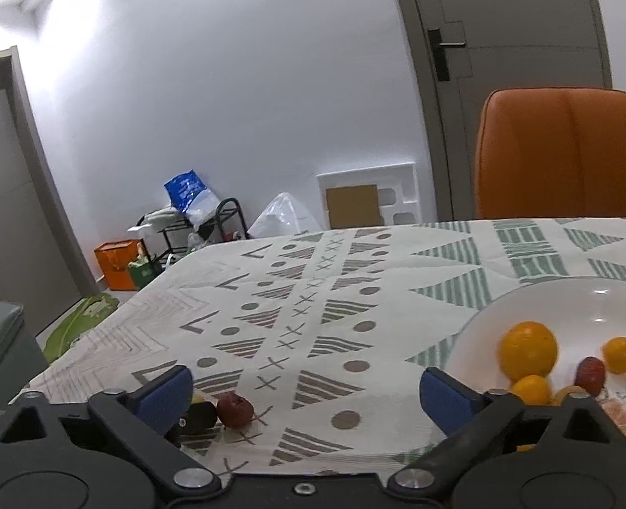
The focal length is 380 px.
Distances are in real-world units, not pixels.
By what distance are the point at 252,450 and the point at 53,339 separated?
249.4 centimetres

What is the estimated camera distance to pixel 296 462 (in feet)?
0.66

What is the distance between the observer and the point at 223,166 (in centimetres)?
192.4

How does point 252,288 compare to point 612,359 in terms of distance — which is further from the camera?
point 252,288

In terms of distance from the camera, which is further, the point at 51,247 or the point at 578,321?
the point at 51,247

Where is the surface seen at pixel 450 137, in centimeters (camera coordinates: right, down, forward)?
(59.0, -50.7, 149.4)

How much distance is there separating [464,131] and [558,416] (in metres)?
1.61

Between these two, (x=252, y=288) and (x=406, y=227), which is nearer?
(x=252, y=288)

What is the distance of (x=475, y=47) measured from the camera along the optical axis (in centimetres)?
128.5

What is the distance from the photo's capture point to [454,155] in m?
1.52

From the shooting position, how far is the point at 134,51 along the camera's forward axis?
175.2cm

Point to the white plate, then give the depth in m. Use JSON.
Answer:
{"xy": [562, 293], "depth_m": 0.226}

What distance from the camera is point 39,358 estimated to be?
4.187 feet

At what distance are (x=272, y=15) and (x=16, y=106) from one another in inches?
75.32

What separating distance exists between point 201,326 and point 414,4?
1.54 meters

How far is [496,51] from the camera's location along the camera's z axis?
126.1 centimetres

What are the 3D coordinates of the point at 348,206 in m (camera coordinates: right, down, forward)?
(0.165, -0.220, 1.734)

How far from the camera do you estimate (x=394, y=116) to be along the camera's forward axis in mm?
1545
